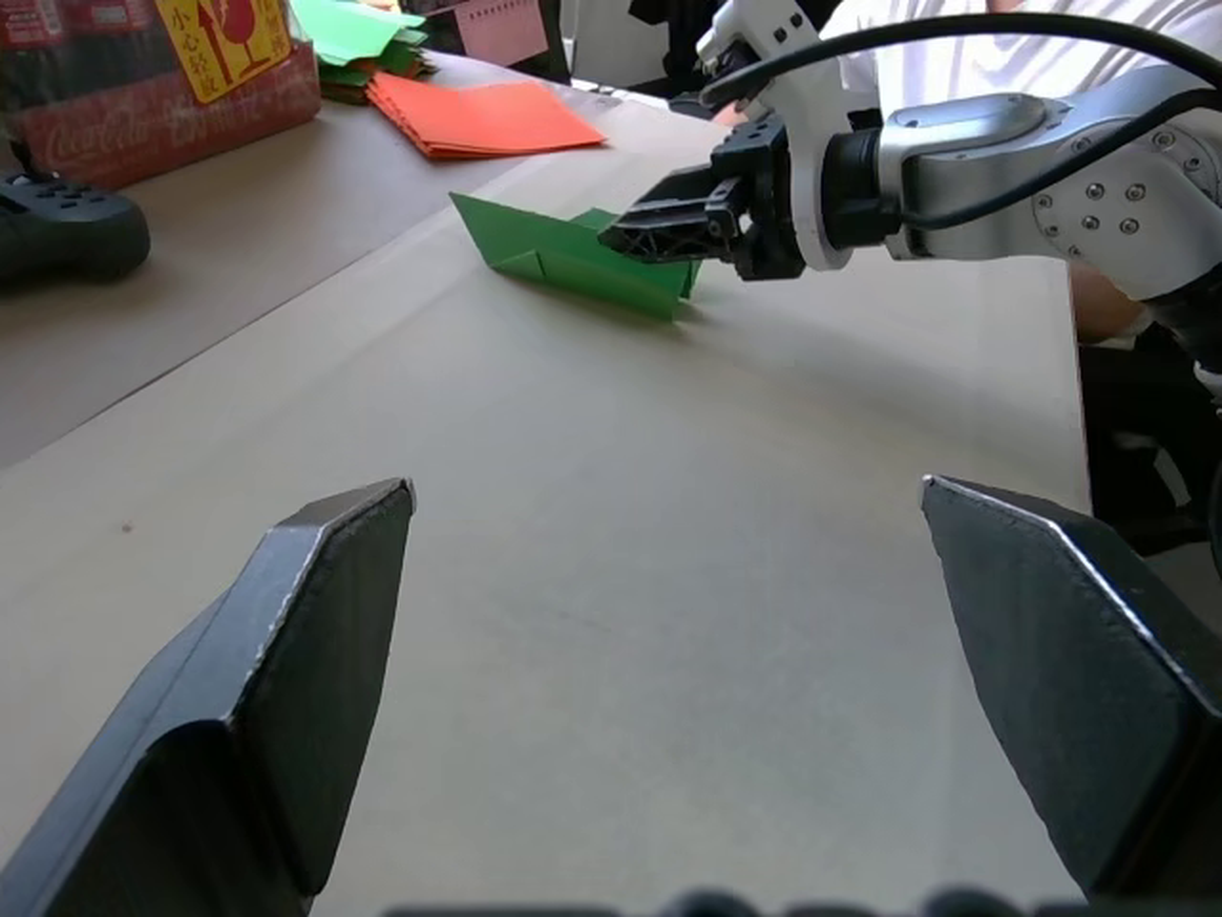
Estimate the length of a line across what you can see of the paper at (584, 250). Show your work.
Physical span ~ 13.2 cm
Edges: (461, 215), (694, 283)
Span in the image = sqrt((694 - 461)**2 + (283 - 215)**2) = 243 px
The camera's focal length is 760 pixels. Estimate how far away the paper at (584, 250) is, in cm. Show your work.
Depth = focal length * physical span / span in the image = 760 * 13.2 / 243 = 41.3 cm
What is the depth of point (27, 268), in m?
0.345
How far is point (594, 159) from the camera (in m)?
0.577
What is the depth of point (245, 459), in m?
0.291
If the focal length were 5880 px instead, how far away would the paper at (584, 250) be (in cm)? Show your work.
Depth = focal length * physical span / span in the image = 5880 * 13.2 / 243 = 319.4 cm
